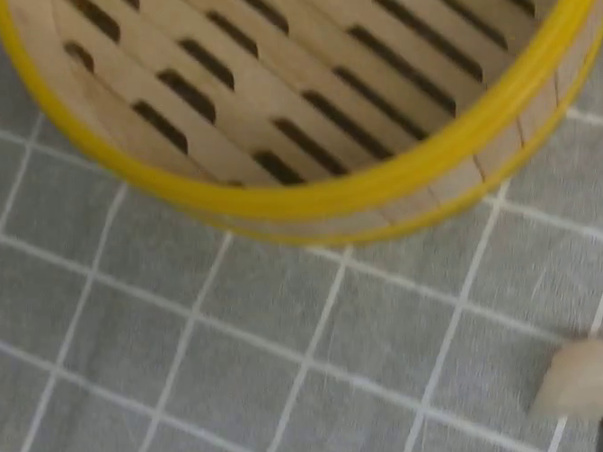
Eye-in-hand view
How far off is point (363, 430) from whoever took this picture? Around 30.1 centimetres.
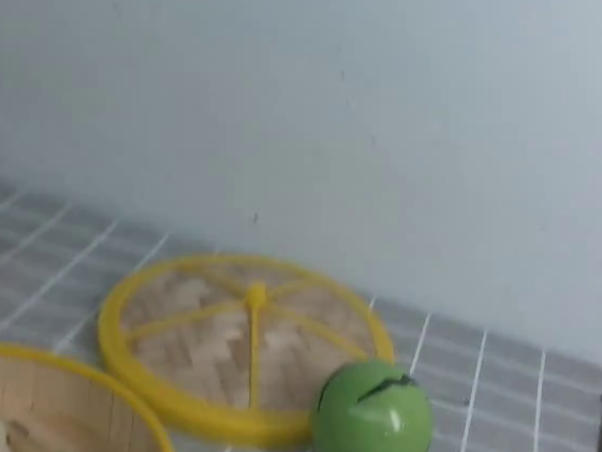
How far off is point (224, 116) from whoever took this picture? Around 80.9 centimetres.
